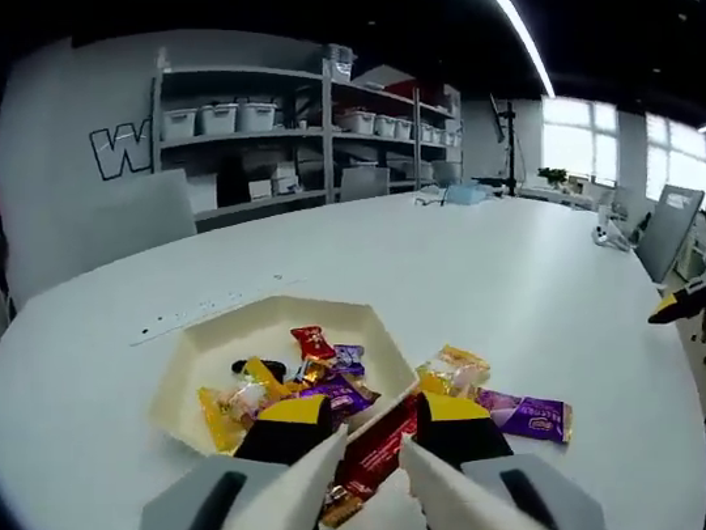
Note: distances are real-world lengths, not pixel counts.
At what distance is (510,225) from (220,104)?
2031mm

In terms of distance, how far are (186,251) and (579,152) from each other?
18.675 feet

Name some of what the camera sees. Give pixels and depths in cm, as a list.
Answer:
- cream six-sided tray [215,344]: 24.3 cm
- white table [522,285]: 35.5 cm
- yellow snack [453,369]: 19.0 cm
- long red wrapped bar [371,462]: 12.6 cm
- purple packet [530,416]: 13.5 cm

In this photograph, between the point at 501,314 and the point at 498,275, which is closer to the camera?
the point at 501,314

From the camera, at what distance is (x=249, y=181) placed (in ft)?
7.614

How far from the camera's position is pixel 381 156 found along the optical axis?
347.3 cm

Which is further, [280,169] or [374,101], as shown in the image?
[374,101]

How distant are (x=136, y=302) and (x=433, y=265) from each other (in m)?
0.516

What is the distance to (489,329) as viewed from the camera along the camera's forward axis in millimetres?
265

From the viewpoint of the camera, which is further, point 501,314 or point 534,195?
point 534,195

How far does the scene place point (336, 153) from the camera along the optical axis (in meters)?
3.071

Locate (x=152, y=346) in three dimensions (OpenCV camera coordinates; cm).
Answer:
(-24.0, 9.2, 25.3)

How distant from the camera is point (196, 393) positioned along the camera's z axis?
0.187m

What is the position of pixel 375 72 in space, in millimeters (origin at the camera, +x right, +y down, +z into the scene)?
(273, -2699, 3193)

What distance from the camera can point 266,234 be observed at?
28.38 inches

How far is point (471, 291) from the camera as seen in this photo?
353mm

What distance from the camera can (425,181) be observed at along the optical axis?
136.87 inches

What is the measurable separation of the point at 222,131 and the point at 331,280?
1.895 metres
